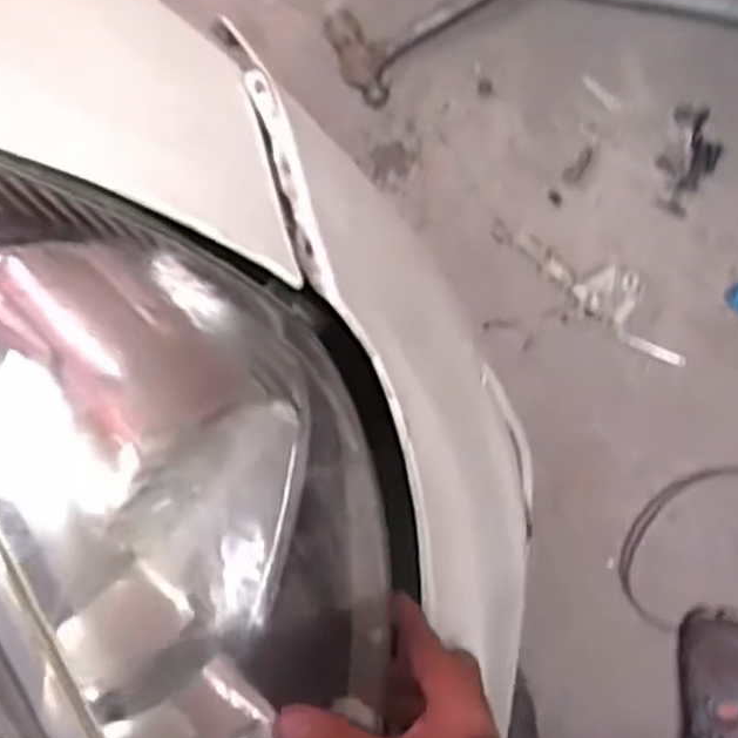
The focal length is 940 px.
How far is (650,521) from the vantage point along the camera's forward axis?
1103mm

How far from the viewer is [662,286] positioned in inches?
42.39

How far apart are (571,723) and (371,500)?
70.4cm

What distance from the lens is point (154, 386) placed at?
439mm

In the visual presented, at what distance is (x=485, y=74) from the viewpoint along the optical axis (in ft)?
3.723

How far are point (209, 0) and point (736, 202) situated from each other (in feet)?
2.372

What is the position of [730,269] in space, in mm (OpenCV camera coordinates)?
(411, -115, 1051)

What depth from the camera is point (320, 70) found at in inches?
46.98

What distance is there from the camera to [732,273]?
41.43 inches

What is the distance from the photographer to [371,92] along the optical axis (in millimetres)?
1115

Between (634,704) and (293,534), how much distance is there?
2.273 feet

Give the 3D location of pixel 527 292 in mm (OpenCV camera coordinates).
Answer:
(191, -94, 1113)

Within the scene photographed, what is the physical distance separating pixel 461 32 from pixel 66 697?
952 millimetres

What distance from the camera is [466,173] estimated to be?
1.149 meters

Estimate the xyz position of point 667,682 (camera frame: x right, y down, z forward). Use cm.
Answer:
(33.7, 35.0, 107.0)

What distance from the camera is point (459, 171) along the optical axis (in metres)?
1.151

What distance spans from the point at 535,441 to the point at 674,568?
21.3cm
